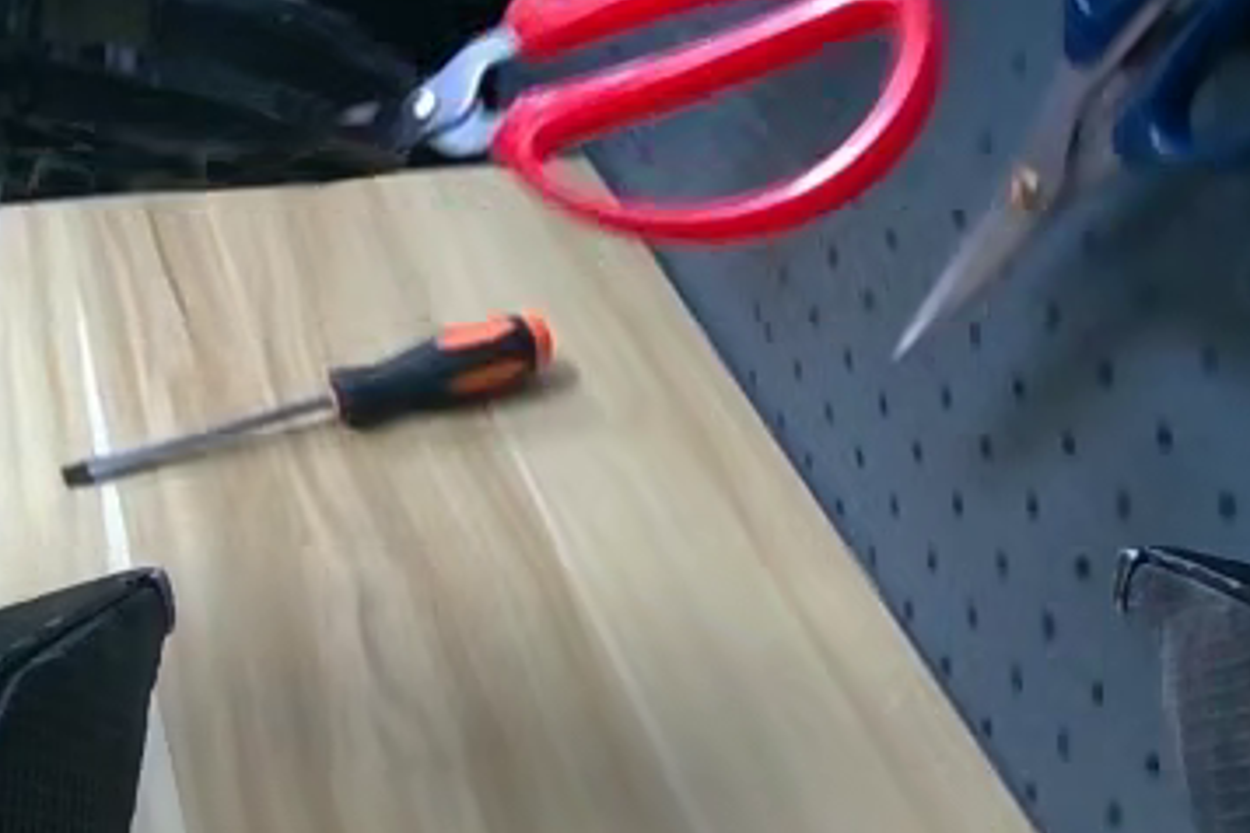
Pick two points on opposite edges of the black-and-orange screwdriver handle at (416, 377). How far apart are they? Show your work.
Physical size ≈ 8.2 cm
Opposite edges: (333, 398), (551, 344)
Size in pixels = √((551 - 333)² + (398 - 344)²) = 225 px
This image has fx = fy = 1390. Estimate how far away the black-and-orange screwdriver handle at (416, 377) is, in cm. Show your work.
Distance = focal length × physical size / size in pixels = 1390 × 8.2 / 225 = 50.7 cm
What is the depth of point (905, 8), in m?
0.225
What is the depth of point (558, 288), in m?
0.564
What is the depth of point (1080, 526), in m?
0.362
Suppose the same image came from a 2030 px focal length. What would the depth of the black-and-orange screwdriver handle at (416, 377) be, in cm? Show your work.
Distance = focal length × physical size / size in pixels = 2030 × 8.2 / 225 = 74.0 cm
